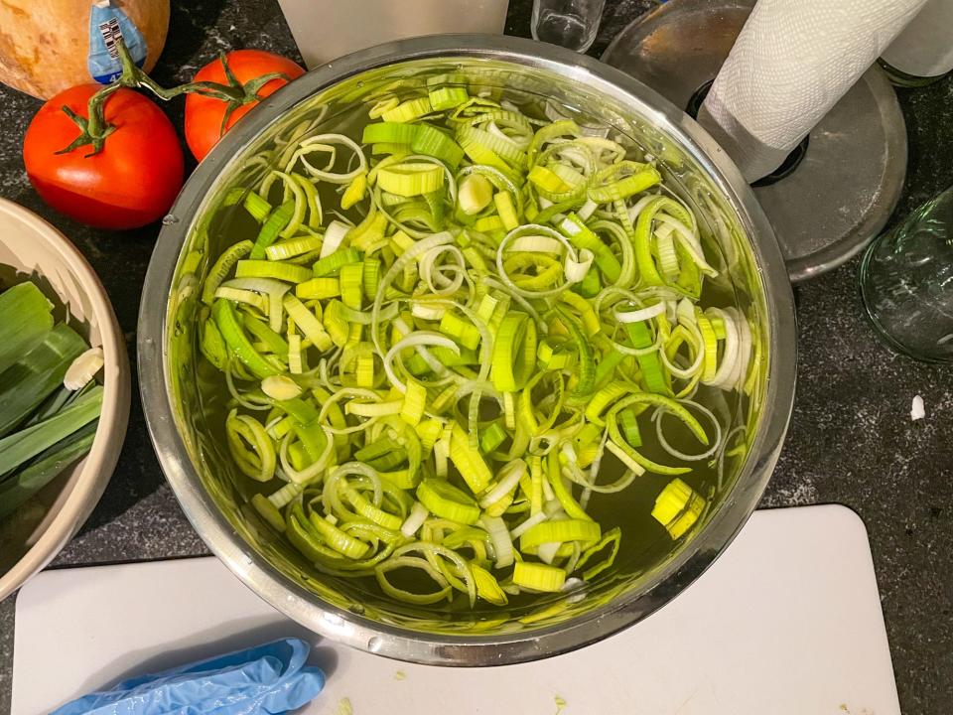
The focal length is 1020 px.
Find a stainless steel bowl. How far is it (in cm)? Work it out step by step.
Location: (366, 607)
Edges: (193, 517), (739, 180)
Apparent size = √((739 - 193)² + (517 - 180)²) = 642 px
Real size ≈ 28.1 cm
Depth = focal length · real size / apparent size = 1020 · 28.1 / 642 = 44.6 cm
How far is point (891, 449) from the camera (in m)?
0.540
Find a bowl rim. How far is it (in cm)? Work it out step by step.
Location: (405, 636)
Edges: (167, 472), (782, 258)
Apparent size = √((782 - 167)² + (472 - 258)²) = 651 px
Real size ≈ 27.8 cm
Depth = focal length · real size / apparent size = 1020 · 27.8 / 651 = 43.6 cm
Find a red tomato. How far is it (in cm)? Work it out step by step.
Location: (112, 170)
Edges: (25, 140), (180, 180)
Apparent size = √((180 - 25)² + (180 - 140)²) = 160 px
Real size ≈ 7.7 cm
Depth = focal length · real size / apparent size = 1020 · 7.7 / 160 = 49.1 cm
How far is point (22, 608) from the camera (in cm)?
51.0
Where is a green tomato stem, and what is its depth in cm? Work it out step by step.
Location: (143, 81)
Edges: (68, 115), (284, 73)
Apparent size = √((284 - 68)² + (115 - 73)²) = 220 px
Real size ≈ 10.2 cm
Depth = focal length · real size / apparent size = 1020 · 10.2 / 220 = 47.3 cm
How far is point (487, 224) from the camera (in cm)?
49.1
